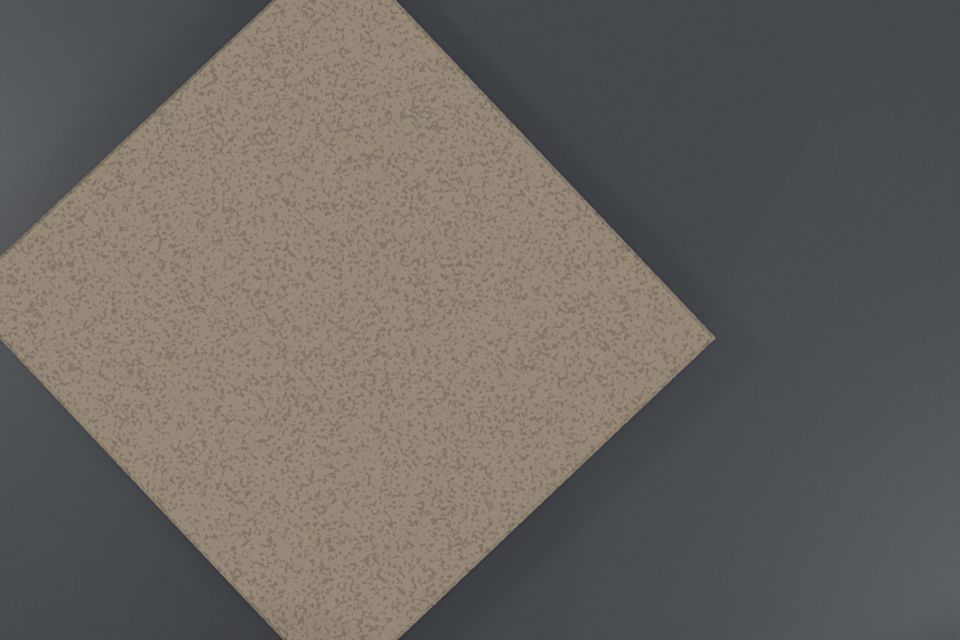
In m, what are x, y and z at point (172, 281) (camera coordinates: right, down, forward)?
(-0.064, -0.008, 0.316)

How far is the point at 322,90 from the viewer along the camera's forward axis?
1.040 ft

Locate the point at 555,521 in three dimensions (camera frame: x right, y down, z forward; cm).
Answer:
(1.7, 4.5, 33.8)

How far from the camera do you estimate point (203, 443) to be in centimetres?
31.6

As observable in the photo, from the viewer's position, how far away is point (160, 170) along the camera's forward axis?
1.039 feet

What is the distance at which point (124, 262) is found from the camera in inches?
12.46

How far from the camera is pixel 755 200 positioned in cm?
33.9

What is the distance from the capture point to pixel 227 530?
0.316 m

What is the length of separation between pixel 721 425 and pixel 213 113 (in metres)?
0.129

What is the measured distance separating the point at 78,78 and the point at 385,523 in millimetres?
121

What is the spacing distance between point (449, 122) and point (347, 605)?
10.2 cm

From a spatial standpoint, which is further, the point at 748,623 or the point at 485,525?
the point at 748,623

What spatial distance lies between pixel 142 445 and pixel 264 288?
0.135 feet

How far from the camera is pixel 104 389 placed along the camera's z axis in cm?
31.6

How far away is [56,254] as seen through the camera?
0.316 m

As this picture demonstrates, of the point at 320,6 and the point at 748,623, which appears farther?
the point at 748,623

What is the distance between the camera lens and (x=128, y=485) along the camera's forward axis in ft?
1.109

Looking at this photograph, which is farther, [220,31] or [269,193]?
[220,31]

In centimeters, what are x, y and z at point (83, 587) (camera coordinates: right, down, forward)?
(-8.8, 5.9, 33.8)

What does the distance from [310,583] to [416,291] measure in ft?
0.211

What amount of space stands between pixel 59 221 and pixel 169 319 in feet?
0.100
